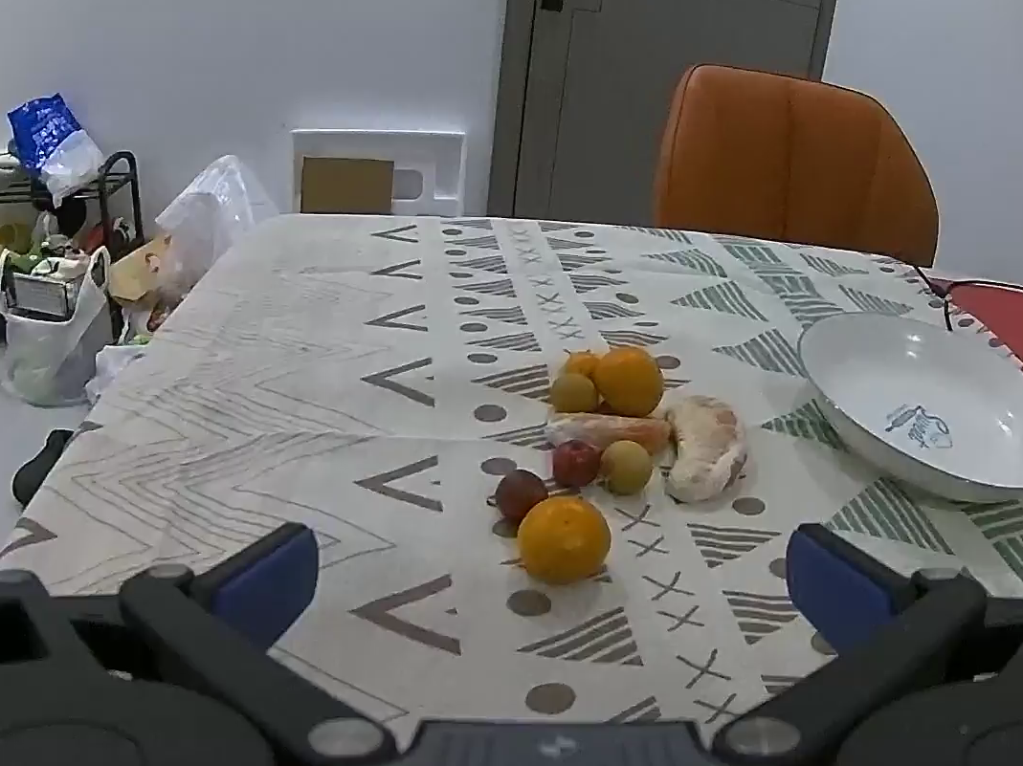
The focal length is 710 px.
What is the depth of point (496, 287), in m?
0.554
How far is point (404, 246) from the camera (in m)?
0.606
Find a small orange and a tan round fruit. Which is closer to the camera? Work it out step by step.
Small orange: at (565, 535), depth ≈ 29.1 cm
Tan round fruit: at (623, 466), depth ≈ 35.5 cm
Depths: 29.1 < 35.5
Closer: small orange
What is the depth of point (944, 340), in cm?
49.3
